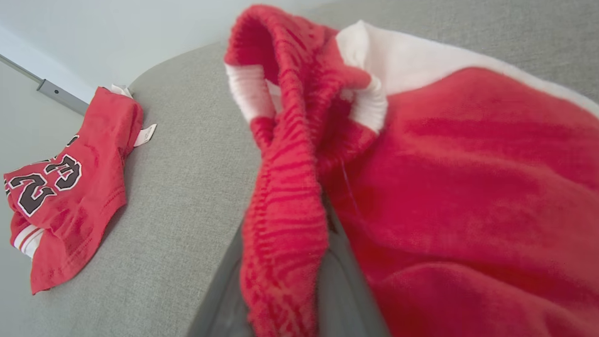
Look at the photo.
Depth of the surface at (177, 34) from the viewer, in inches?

The camera is separated from the surface at (177, 34) by 23 inches.

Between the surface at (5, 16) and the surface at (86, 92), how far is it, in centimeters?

The vector from the surface at (86, 92) to the surface at (5, 16) has a length of 29 centimeters.

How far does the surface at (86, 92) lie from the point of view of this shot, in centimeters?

The surface at (86, 92) is at a depth of 92 centimeters.

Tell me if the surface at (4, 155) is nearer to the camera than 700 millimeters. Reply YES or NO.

NO

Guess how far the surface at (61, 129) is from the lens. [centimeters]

From where the picture was taken, the surface at (61, 129) is about 100 centimeters away.

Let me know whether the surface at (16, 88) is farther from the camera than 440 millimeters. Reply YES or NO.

YES

